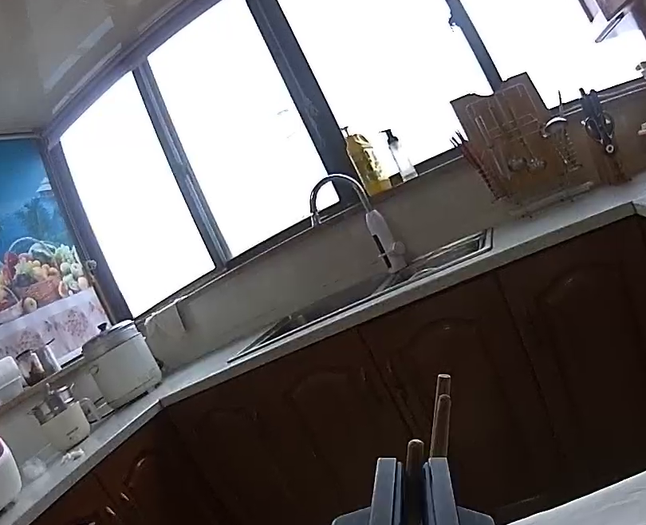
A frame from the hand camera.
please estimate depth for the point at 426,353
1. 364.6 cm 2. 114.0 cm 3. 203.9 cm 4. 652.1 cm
2
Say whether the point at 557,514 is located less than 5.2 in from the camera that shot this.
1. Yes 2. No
2
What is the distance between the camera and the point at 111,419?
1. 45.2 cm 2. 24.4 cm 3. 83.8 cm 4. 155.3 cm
4
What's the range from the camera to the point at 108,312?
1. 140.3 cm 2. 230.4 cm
2
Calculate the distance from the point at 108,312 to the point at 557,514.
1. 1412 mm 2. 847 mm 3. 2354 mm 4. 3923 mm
3
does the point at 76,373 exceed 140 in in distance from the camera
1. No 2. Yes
1
